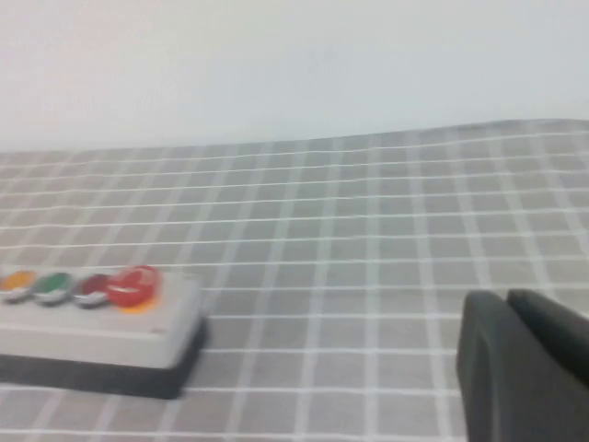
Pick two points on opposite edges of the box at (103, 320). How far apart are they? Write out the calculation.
Physical size ≈ 8.4 cm
Edges: (103, 392), (104, 274)
Apparent size = √((104 − 103)² + (392 − 274)²) = 118 px
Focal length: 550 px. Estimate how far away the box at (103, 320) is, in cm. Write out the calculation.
Depth = focal length × physical size ÷ apparent size = 550 × 8.4 ÷ 118 = 39.2 cm
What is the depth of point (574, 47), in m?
0.58
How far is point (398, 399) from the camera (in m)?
0.36
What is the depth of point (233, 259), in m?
0.51
